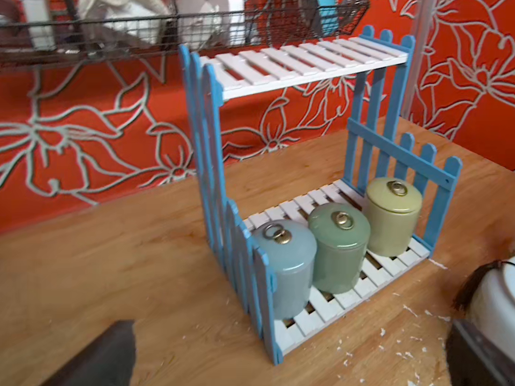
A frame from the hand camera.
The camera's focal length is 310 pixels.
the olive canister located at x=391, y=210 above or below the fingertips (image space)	above
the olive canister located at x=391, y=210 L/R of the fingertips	right
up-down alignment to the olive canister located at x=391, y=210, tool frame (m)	down: 0.17
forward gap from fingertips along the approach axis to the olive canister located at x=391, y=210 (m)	0.29
